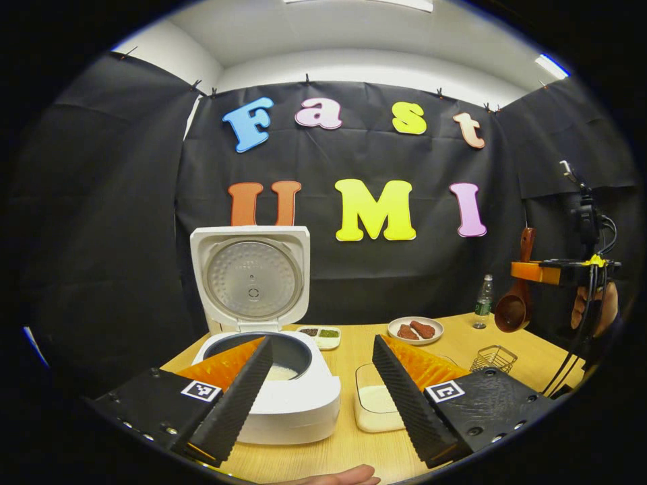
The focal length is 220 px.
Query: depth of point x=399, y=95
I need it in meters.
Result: 0.789 m
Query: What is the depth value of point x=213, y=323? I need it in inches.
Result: 19.9 in
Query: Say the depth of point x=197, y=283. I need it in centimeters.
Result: 33.9 cm
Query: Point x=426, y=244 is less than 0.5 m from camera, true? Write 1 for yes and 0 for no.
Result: 0
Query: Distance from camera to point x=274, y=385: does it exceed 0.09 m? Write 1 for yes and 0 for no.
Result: 1
